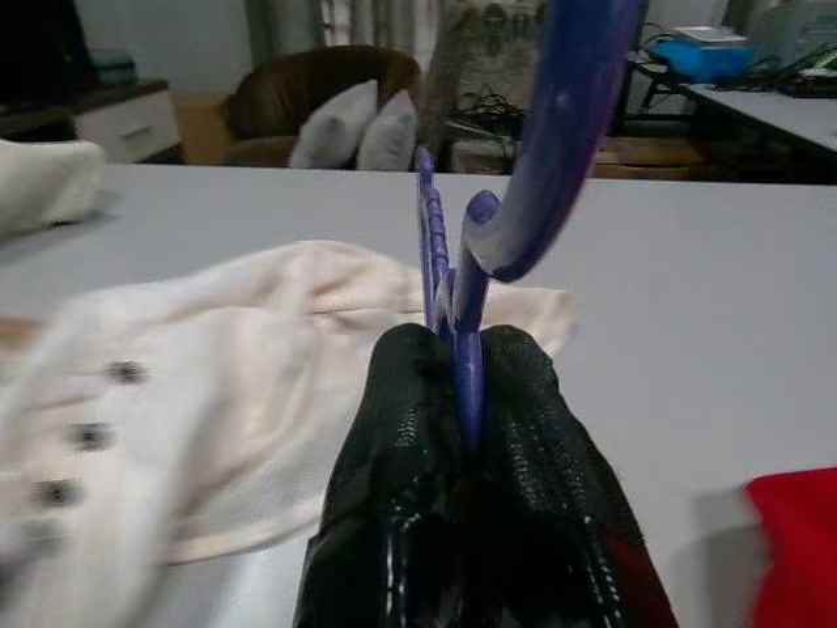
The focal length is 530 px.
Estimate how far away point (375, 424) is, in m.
0.066
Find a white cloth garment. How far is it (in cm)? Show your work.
Location: (47, 179)
Opposite edges: (52, 144), (52, 223)
Size in the image = 223 - 144 = 79 px
Actual size ≈ 7.3 cm
Distance from the camera = focal length × actual size / size in the image = 530 × 7.3 / 79 = 49.0 cm
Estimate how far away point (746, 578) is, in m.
0.201
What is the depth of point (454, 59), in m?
1.237
